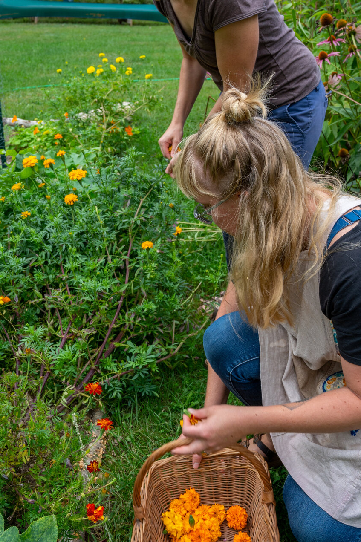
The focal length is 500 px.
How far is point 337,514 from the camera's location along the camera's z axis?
129 cm

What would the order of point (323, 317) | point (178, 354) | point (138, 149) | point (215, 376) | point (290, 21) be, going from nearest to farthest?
1. point (323, 317)
2. point (215, 376)
3. point (178, 354)
4. point (290, 21)
5. point (138, 149)

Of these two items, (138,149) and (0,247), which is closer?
(0,247)

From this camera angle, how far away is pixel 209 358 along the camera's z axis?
158 cm

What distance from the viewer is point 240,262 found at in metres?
1.11

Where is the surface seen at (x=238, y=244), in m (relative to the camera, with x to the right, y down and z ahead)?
(0.13, -0.06, 1.10)

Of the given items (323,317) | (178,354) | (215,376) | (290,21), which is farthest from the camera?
(290,21)

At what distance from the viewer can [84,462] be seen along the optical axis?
5.14 ft

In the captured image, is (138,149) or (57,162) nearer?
(57,162)

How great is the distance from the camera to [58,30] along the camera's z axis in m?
11.0

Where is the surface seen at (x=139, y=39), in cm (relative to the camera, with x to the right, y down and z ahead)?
(-79, -443, 938)

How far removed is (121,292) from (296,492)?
82cm

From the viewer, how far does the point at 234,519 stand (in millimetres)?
1506

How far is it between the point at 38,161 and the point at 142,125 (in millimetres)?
1877

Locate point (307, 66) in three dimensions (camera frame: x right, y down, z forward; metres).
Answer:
(0.42, -0.68, 1.64)

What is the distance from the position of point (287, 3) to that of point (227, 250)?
6.01 ft

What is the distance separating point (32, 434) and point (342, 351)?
81 cm

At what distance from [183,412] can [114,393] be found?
10.0 inches

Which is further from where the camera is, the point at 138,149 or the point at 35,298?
the point at 138,149

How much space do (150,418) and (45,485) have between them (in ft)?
1.83

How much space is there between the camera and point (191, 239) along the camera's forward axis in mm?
2146

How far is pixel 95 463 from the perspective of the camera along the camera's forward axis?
1359mm

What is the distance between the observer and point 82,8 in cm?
433
